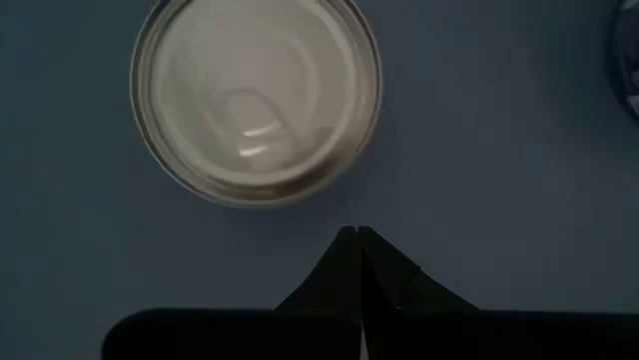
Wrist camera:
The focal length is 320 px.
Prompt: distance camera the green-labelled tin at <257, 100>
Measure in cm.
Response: About 10.5 cm

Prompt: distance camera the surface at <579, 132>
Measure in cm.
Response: About 14.0 cm

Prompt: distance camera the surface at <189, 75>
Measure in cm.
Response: About 10.5 cm

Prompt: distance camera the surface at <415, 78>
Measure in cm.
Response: About 14.0 cm

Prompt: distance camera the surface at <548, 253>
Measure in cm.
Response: About 14.2 cm

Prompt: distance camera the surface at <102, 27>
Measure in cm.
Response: About 14.2 cm

